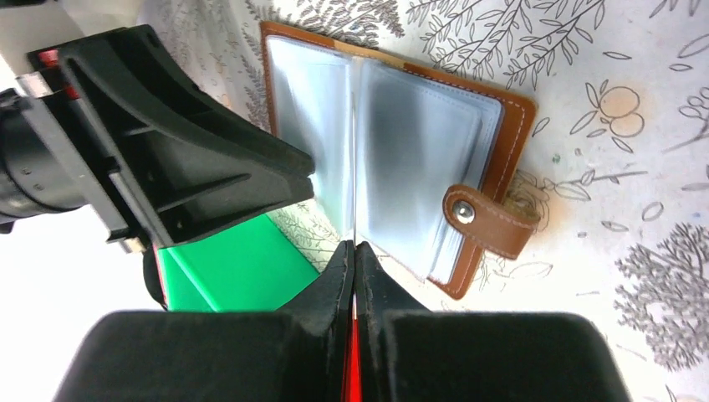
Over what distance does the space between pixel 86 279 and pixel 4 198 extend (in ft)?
2.138

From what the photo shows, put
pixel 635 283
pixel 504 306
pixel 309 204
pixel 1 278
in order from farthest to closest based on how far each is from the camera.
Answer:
pixel 1 278, pixel 309 204, pixel 504 306, pixel 635 283

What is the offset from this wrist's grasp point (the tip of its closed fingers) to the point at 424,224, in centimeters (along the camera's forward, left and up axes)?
(2.8, -3.3, 0.9)

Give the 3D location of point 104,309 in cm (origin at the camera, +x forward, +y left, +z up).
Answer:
(72.3, 51.2, -21.1)

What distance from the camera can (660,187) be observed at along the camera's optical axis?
11.3 cm

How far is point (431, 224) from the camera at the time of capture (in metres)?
0.173

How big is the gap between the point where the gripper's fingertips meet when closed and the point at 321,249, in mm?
123

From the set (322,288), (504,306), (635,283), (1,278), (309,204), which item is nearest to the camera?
(322,288)

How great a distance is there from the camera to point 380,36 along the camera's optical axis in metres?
0.163

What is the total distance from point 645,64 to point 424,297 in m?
0.150

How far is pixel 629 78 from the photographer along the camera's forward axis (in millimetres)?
108

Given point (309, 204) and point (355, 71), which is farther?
point (309, 204)

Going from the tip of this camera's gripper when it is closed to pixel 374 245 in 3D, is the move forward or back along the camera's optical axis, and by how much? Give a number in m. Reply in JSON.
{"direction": "forward", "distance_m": 0.063}

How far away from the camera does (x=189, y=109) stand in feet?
0.645

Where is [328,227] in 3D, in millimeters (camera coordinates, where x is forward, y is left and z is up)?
(251, 21, -15)

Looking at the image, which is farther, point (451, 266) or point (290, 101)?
point (290, 101)

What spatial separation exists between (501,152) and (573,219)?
37 millimetres

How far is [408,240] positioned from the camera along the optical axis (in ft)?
0.620

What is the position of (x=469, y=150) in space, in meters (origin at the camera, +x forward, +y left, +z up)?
(0.145, -0.045, 0.022)

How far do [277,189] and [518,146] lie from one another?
122mm

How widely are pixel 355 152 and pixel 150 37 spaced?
0.124m

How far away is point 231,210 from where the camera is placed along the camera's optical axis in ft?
0.658

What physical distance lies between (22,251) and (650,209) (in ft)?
2.851

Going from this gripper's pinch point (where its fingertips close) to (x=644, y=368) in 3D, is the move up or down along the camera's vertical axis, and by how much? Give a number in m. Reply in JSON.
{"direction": "down", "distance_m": 0.045}

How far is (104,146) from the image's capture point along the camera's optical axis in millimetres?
166

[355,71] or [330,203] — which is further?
[330,203]

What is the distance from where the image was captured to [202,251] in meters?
0.257
